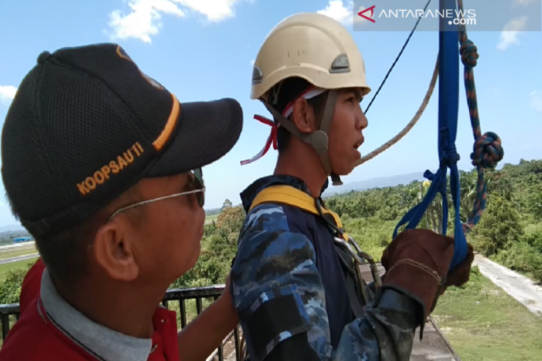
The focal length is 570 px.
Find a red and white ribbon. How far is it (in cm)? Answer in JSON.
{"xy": [276, 124], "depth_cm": 102.5}
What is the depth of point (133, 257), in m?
0.727
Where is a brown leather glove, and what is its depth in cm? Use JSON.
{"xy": [423, 266], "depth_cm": 84.7}
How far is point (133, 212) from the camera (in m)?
0.717
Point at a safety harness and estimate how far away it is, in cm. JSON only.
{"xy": [331, 224], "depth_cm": 95.2}
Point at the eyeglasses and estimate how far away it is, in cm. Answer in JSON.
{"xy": [195, 190], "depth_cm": 78.8}
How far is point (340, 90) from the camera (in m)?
0.978
